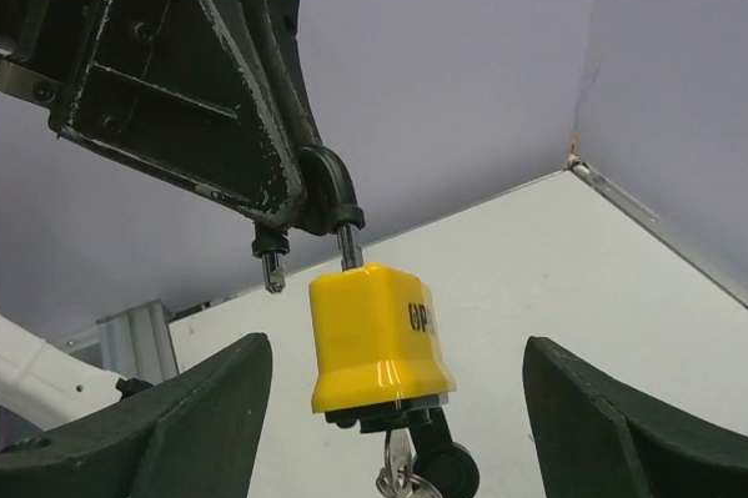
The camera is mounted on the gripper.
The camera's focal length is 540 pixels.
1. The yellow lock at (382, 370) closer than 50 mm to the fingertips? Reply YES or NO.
YES
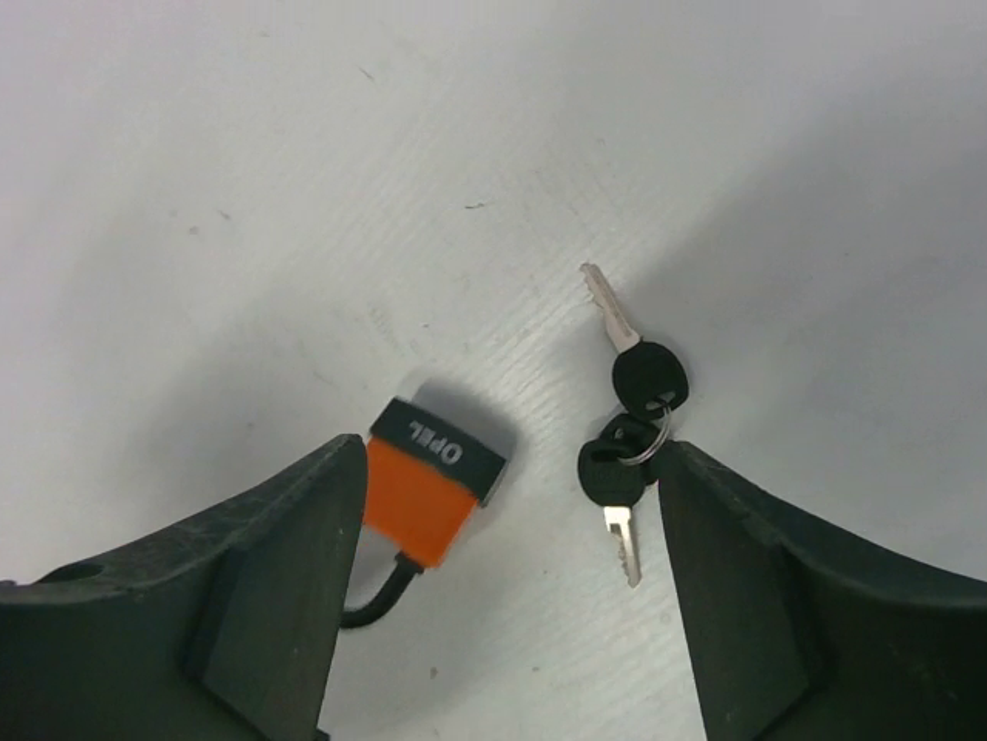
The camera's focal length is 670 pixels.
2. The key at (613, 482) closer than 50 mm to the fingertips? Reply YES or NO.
NO
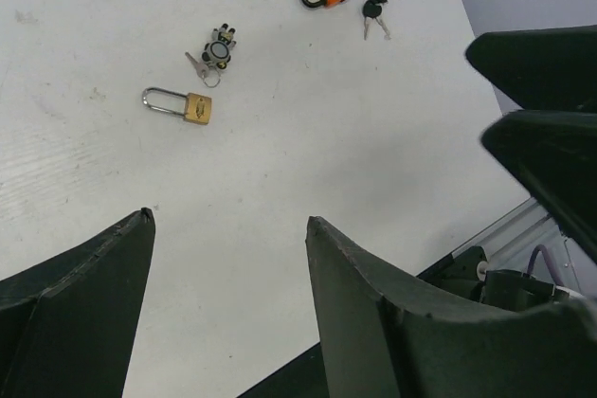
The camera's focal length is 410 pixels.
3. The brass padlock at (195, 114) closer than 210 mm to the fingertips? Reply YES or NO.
NO
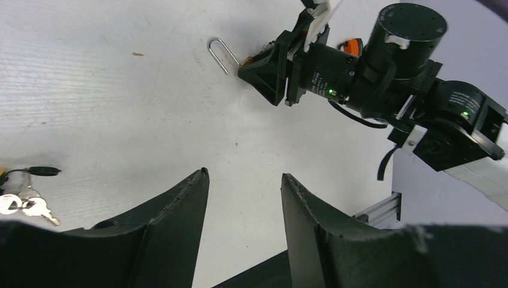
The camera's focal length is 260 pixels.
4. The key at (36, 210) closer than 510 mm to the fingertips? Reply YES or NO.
YES
